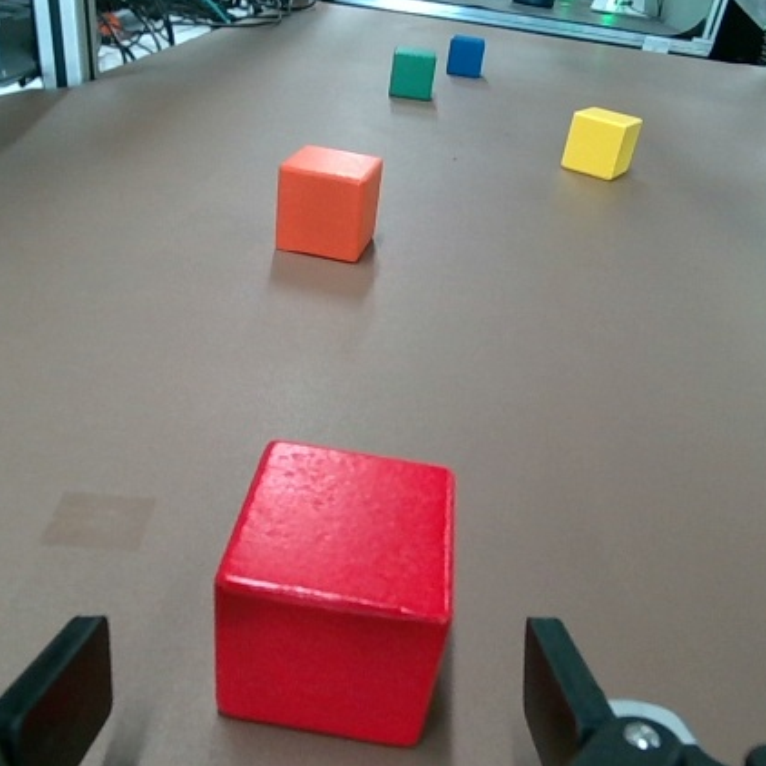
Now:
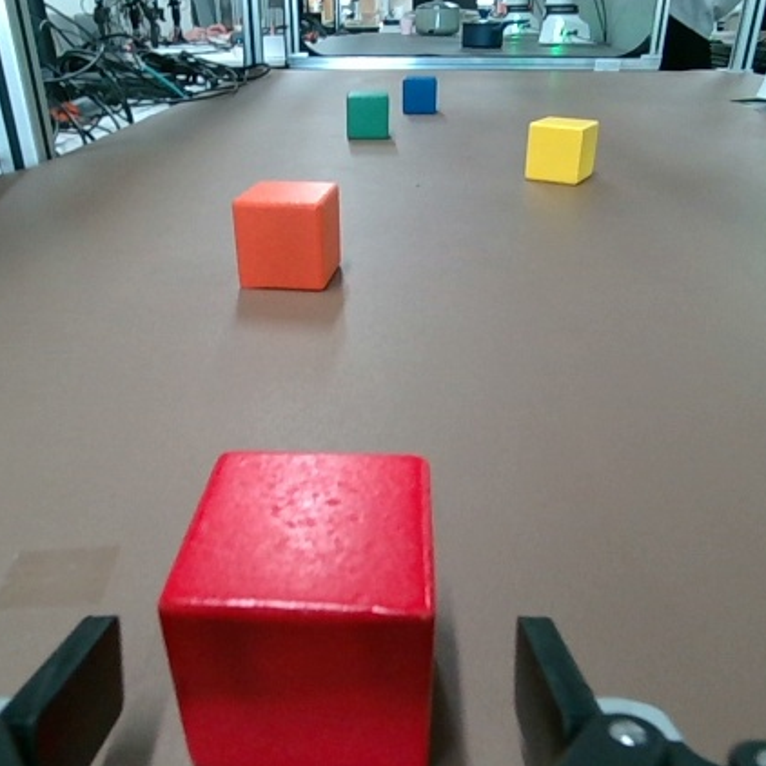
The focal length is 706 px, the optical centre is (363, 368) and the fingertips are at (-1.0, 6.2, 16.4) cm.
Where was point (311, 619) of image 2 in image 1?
[346, 610]
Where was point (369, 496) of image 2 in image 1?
[400, 502]
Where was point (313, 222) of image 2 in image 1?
[355, 197]
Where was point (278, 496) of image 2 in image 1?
[320, 491]
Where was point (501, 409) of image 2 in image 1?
[515, 411]
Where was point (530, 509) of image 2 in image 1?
[531, 513]
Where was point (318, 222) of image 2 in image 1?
[360, 197]
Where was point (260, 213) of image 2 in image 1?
[305, 180]
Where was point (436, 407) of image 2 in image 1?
[453, 401]
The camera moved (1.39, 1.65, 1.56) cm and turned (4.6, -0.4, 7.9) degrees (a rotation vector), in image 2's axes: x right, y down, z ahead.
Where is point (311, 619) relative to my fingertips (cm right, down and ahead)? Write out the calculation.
In image 1: (346, 610)
Lens distortion: small
Corrected for the turn = (346, 610) rotated by (-4.6, 0.4, -7.9) degrees = (389, 675)
Parallax in x = 389 − 311 = 78 px
Pixels from centre = 389 − 363 = 26 px
Depth = (focal length × move right − pixels from centre × move ahead) / parallax = (706 × 1.39 − 26 × 1.56) / 78 = (981.34 − 40.56) / 78 = 940.78 / 78 = 12.1 cm
Right of the camera = (x − centre x) × depth / focal length = (311 − 363) × 12.1 / 706 = -0.9 cm
Down from the camera = (y − centre y) × depth / focal length = (619 − 368) × 12.1 / 706 = 4.3 cm
Offset = (right, down, depth) − fingertips = (-0.9, 4.3, 12.1) − (-1.0, 6.2, 16.4) = (0.1, -1.9, -4.3) cm
Would closing now pinch that exact spot? no
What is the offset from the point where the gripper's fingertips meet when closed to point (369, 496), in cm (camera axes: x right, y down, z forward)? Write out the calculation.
In image 1: (400, 502)
Lens distortion: small
Corrected for the turn = (400, 502) rotated by (-4.6, 0.4, -7.9) degrees = (428, 555)
Parallax in x = 428 − 369 = 59 px
Pixels from centre = 428 − 363 = 65 px
Depth = (focal length × move right − pixels from centre × move ahead) / parallax = (706 × 1.39 − 65 × 1.56) / 59 = (981.34 − 101.4) / 59 = 879.94 / 59 = 14.9 cm
Right of the camera = (x − centre x) × depth / focal length = (369 − 363) × 14.9 / 706 = 0.1 cm
Down from the camera = (y − centre y) × depth / focal length = (496 − 368) × 14.9 / 706 = 2.7 cm
Offset = (right, down, depth) − fingertips = (0.1, 2.7, 14.9) − (-1.0, 6.2, 16.4) = (1.1, -3.5, -1.5) cm
Would closing now pinch that exact spot? no
